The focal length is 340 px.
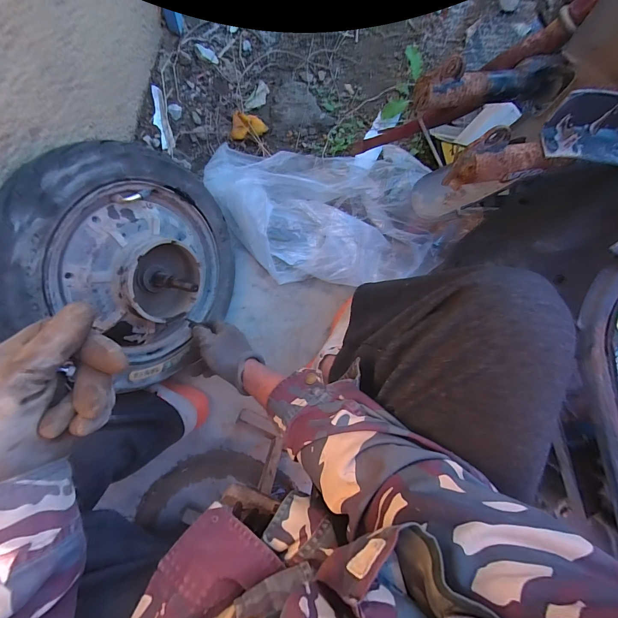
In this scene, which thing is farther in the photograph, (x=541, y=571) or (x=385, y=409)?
(x=385, y=409)

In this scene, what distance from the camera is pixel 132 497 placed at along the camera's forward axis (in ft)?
2.20

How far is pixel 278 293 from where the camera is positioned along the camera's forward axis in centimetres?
71.2

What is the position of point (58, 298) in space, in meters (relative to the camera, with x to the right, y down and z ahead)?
(-0.315, -0.014, 0.423)

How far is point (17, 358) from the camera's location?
0.23 metres

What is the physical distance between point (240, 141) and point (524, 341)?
703mm

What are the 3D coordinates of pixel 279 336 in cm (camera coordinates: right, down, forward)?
(-6.3, 5.9, 72.2)

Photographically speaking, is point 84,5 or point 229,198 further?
point 229,198

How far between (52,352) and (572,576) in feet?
1.14

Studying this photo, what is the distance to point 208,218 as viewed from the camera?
0.57m

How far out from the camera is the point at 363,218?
738 millimetres

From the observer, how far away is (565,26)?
16.41 inches

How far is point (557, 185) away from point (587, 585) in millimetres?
554

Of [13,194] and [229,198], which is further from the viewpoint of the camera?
[229,198]

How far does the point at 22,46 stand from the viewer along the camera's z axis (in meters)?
0.37

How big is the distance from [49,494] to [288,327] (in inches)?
20.21

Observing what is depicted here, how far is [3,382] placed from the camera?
217mm

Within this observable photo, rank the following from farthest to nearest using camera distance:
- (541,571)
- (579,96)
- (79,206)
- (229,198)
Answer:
(229,198), (79,206), (579,96), (541,571)

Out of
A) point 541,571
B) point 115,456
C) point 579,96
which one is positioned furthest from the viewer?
point 115,456

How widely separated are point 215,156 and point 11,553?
0.66 meters

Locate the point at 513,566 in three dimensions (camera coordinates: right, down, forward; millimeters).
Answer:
(117, 147, 192)

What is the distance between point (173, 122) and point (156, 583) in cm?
77.6

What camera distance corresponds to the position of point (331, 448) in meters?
0.34
